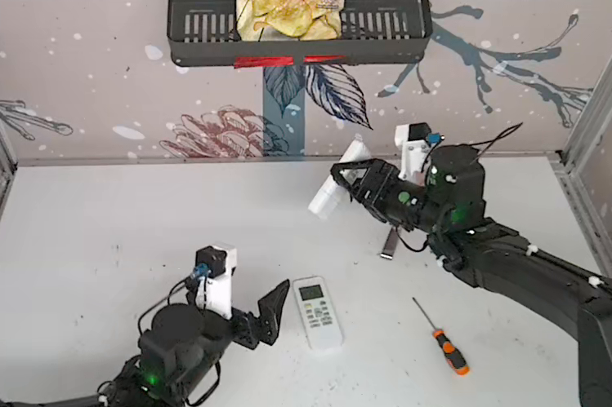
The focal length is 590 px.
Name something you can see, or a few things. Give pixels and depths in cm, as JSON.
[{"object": "orange black screwdriver", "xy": [454, 360], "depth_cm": 92.3}, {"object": "black wire basket shelf", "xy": [388, 20], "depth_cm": 96.5}]
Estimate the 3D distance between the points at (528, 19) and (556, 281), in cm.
63.9
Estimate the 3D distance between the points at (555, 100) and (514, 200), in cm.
21.4
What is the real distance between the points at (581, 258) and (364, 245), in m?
0.396
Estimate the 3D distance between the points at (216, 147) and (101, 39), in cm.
32.2
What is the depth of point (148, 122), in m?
1.222
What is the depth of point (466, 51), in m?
1.097
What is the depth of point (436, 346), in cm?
95.3
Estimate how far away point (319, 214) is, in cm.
88.6
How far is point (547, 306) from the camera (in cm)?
59.7
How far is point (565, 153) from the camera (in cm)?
126.1
